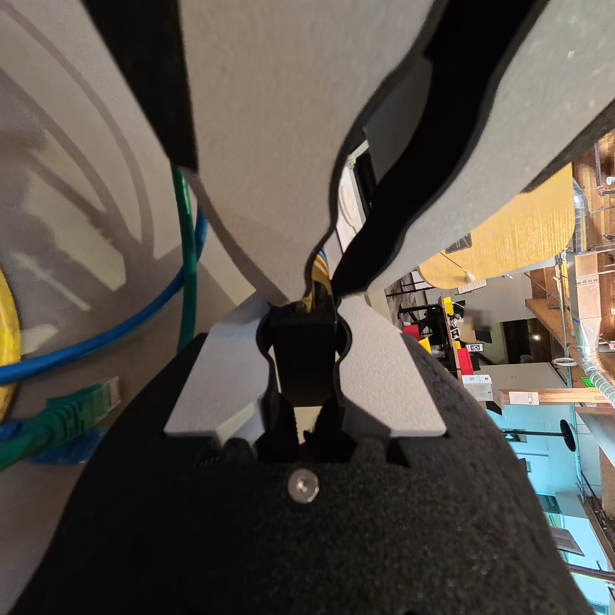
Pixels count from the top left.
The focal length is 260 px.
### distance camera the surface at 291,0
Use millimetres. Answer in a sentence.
The surface at 291,0 sits about 26 mm away.

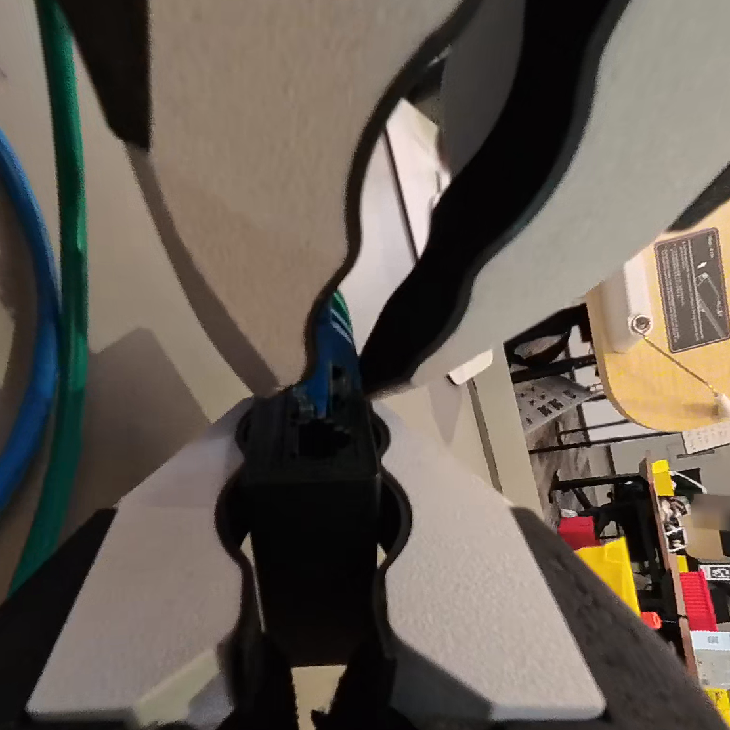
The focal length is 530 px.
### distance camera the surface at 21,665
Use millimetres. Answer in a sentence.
The surface at 21,665 sits about 58 mm away.

